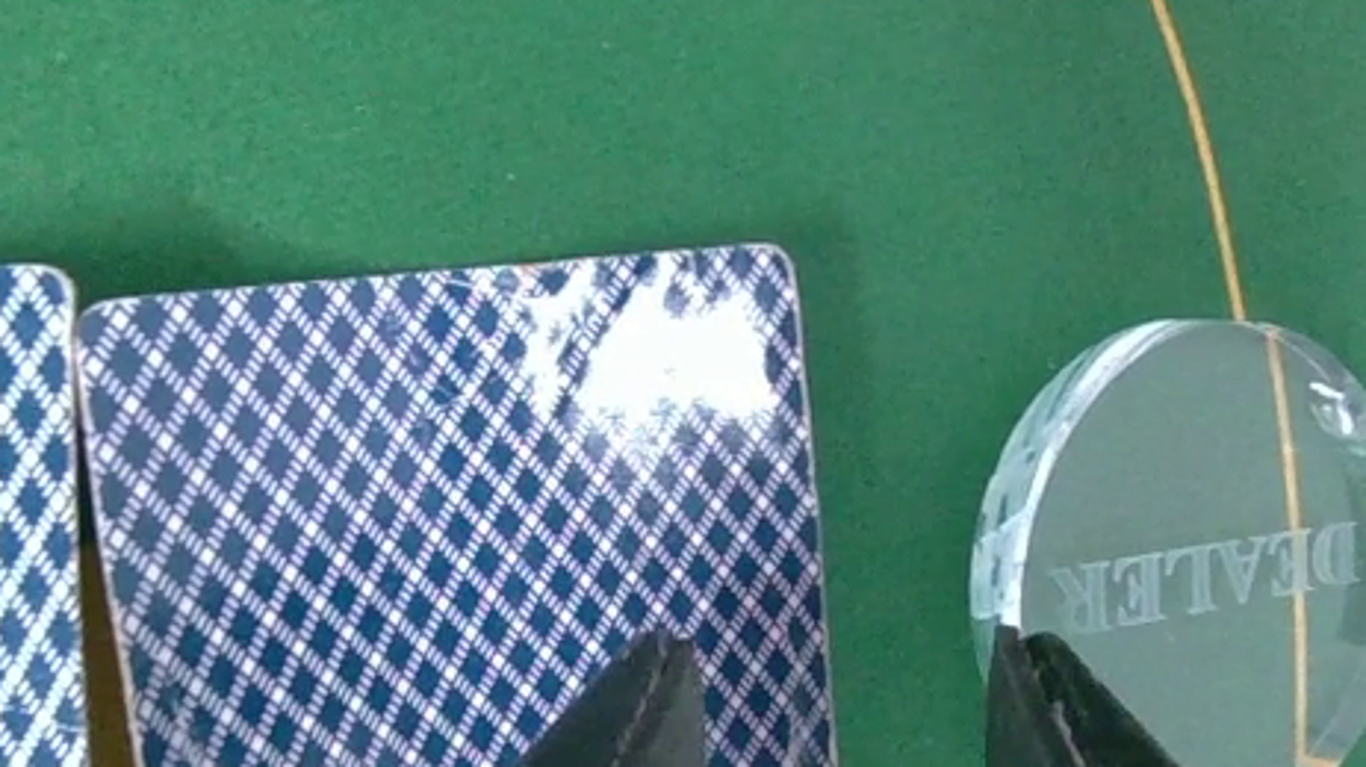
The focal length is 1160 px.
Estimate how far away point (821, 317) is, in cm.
12.1
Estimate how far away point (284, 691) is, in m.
0.09
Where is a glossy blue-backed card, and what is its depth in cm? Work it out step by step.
Pixel: (399, 500)
Endpoints: (127, 675), (821, 615)
Apparent size = √((821 - 127)² + (675 - 615)²) = 697 px
Physical size ≈ 5.7 cm
Distance from the camera = focal length × physical size / apparent size = 1160 × 5.7 / 697 = 9.5 cm
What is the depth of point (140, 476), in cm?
8.7
